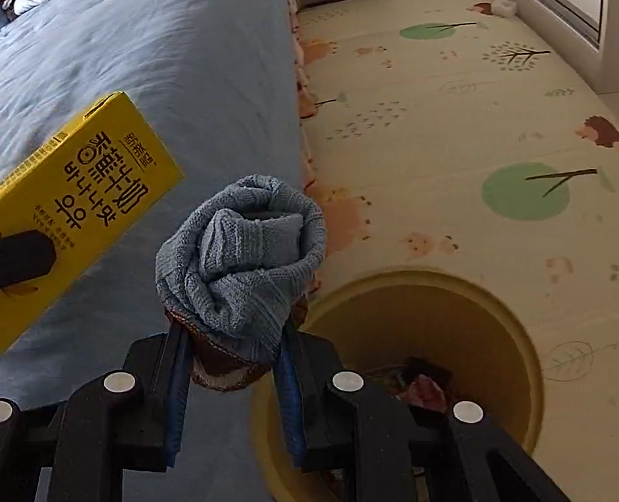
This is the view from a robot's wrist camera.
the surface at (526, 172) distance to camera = 79.8 centimetres
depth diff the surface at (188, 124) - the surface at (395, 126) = -66.3 centimetres
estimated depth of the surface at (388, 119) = 98.4 centimetres
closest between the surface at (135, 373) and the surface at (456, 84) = the surface at (135, 373)
